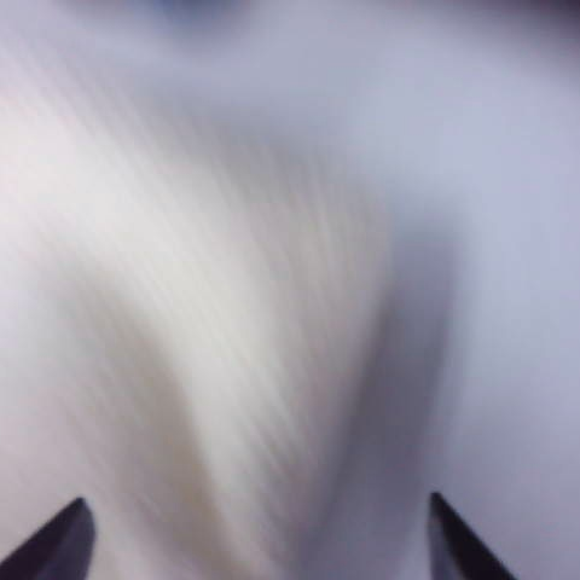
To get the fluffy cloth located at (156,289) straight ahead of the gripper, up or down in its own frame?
down
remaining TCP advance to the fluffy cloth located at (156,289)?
11.5 cm
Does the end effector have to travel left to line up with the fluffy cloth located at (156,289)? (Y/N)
Y
